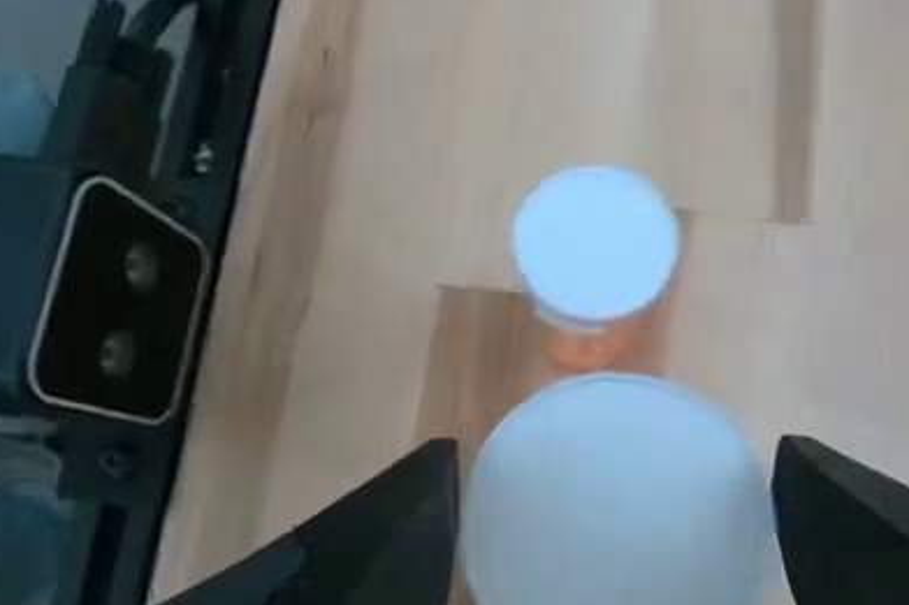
The left/right gap between the gripper fingers and the white cap @ (620, 504) measures 1 mm left.
